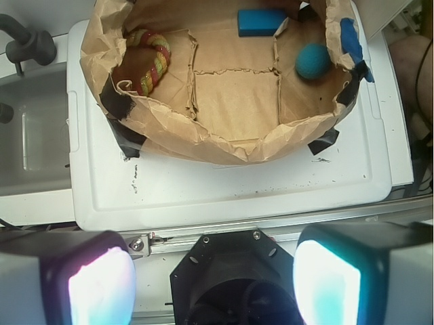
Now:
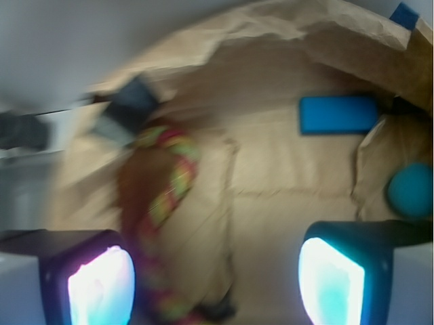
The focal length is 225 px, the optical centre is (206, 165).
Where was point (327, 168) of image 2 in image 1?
[257, 55]
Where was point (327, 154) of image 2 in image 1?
[257, 47]
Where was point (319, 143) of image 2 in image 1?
[251, 41]
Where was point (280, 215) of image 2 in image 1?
[227, 85]
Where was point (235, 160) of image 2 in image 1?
[197, 52]
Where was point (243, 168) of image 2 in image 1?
[203, 57]
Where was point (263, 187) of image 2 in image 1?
[216, 68]
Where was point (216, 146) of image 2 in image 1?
[184, 44]
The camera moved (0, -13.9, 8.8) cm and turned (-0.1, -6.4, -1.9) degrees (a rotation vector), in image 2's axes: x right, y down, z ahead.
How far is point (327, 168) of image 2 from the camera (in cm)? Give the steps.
In image 1: (257, 55)
Lens distortion: small
With the camera's turn undone = (257, 55) rotated by (0.1, 6.4, 1.9) degrees = (288, 53)
Shift in y = 53 − 168 = -115 px
Pixels from centre = 53 − 165 = -112 px
Depth = (focal length × move down − pixels from centre × move ahead) ÷ shift = (225 × (-13.9) − (-112) × 8.8) ÷ (-115) = (-3127.5 − (-985.6)) ÷ (-115) = -2141.9 ÷ (-115) = 18.6 cm
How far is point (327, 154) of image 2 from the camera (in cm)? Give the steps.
In image 1: (257, 47)
Lens distortion: small
With the camera's turn undone = (257, 47) rotated by (0.1, 6.4, 1.9) degrees = (288, 45)
Shift in y = 45 − 154 = -109 px
Pixels from centre = 45 − 165 = -120 px
Depth = (focal length × move down − pixels from centre × move ahead) ÷ shift = (225 × (-13.9) − (-120) × 8.8) ÷ (-109) = (-3127.5 − (-1056)) ÷ (-109) = -2071.5 ÷ (-109) = 19.0 cm
